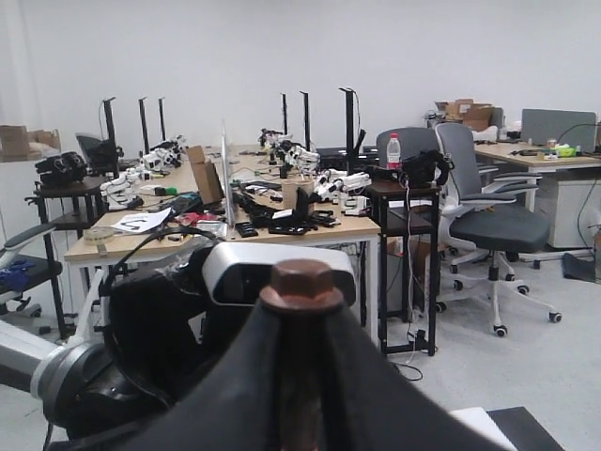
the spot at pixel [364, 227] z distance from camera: 71.4 in
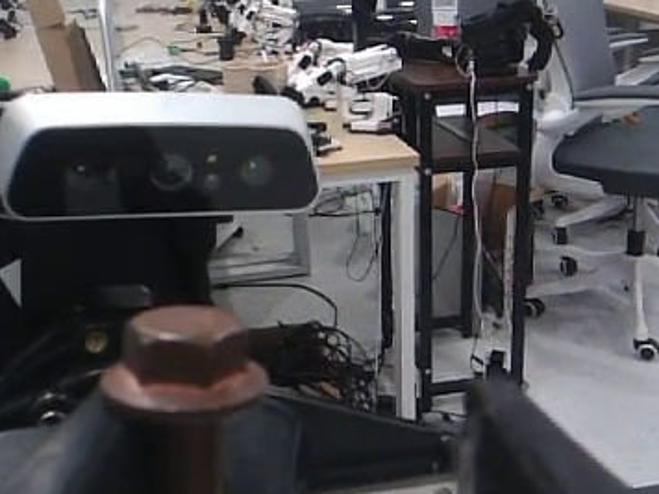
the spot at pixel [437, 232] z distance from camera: 96.6 in
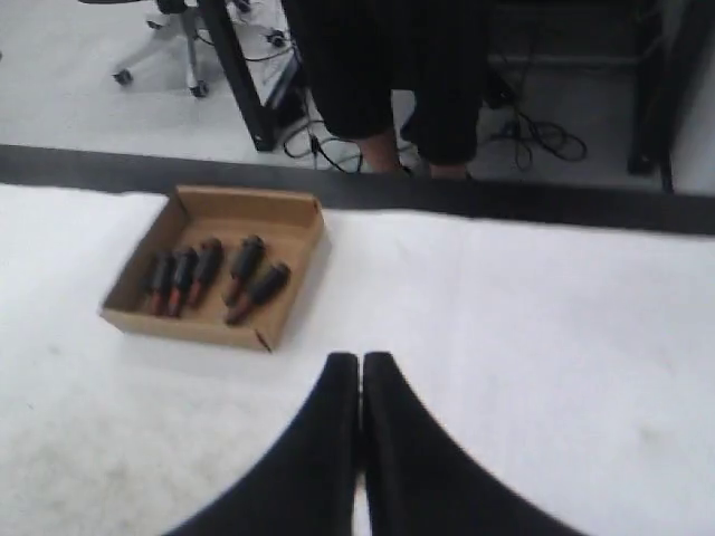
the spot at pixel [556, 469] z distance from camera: 15.4 in
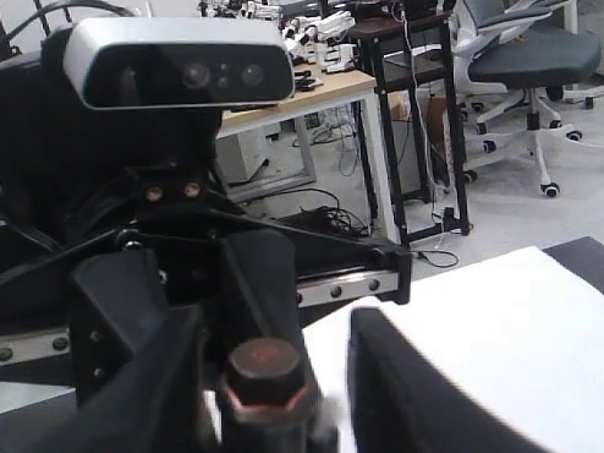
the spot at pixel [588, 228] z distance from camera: 83.3 in
